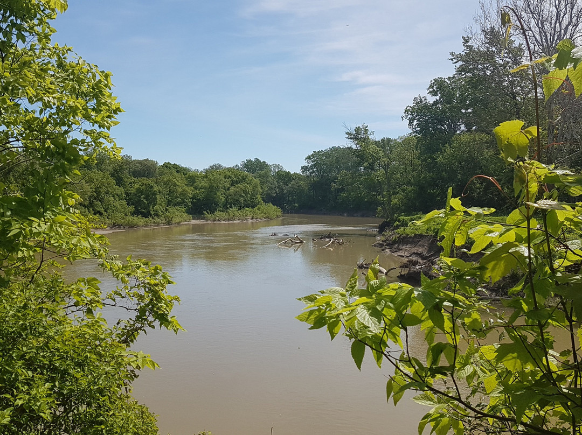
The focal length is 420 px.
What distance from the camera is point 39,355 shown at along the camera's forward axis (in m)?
2.43

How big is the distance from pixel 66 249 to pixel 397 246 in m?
20.0

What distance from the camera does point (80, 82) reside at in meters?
2.94

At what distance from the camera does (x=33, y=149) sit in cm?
246

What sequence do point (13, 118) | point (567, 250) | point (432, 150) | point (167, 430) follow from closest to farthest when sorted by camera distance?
point (567, 250) < point (13, 118) < point (167, 430) < point (432, 150)

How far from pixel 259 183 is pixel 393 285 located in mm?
60357

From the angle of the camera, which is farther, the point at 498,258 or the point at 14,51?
the point at 14,51

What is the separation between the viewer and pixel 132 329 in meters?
3.33

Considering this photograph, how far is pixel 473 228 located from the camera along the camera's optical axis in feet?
3.98

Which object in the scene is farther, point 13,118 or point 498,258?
point 13,118

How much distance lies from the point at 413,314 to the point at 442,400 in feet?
1.37

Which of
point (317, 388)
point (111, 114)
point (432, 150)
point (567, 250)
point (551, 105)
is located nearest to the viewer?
point (567, 250)

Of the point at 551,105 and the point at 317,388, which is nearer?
the point at 317,388

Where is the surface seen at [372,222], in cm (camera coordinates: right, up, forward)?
(860, -49, 4466)

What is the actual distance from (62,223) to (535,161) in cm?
224

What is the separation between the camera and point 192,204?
49.8m

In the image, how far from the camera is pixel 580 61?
36.3 inches

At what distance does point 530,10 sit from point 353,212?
41.7 meters

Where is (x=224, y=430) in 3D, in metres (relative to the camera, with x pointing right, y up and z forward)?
(-0.85, -2.74, 5.42)

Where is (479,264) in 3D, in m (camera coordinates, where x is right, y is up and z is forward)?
(0.52, -0.13, 1.16)

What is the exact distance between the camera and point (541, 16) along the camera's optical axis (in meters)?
14.8

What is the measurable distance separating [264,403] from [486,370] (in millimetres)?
5321

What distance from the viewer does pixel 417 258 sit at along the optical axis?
1823 centimetres
